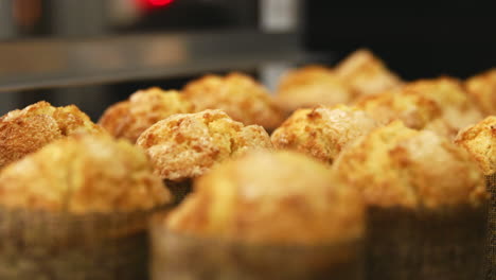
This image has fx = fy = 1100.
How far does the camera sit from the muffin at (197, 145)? 55.7 cm.
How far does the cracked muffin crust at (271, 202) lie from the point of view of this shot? It's about 43.5 cm away.
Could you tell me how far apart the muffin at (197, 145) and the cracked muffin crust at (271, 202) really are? It comes to 12.9 cm.
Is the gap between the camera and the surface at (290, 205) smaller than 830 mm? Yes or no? yes
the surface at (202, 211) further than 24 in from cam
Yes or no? no
